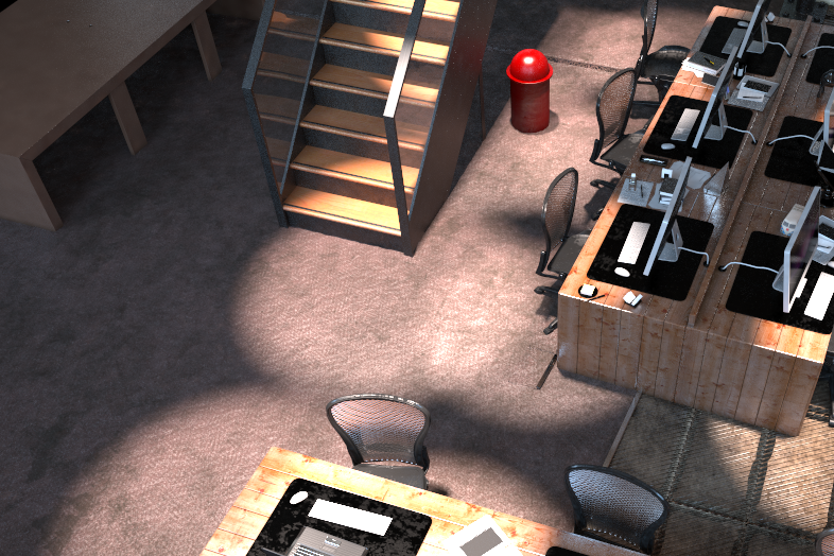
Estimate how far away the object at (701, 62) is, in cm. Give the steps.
Edge pixels: (685, 59), (720, 70)
True size ≈ 31.6 cm
Size in the image = √((720 - 685)² + (70 - 59)²) = 37 px
Focal length ≈ 940 px
Distance = focal length × true size / size in the image = 940 × 31.6 / 37 = 802.8 cm
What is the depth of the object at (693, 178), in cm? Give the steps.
Edge pixels: (670, 167), (706, 181)
True size ≈ 28.7 cm
Size in the image = √((706 - 670)² + (181 - 167)²) = 39 px
Distance = focal length × true size / size in the image = 940 × 28.7 / 39 = 691.7 cm
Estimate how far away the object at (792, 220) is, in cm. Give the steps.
Edge pixels: (799, 204), (783, 235)
True size ≈ 24.4 cm
Size in the image = √((799 - 783)² + (235 - 204)²) = 35 px
Distance = focal length × true size / size in the image = 940 × 24.4 / 35 = 655.3 cm
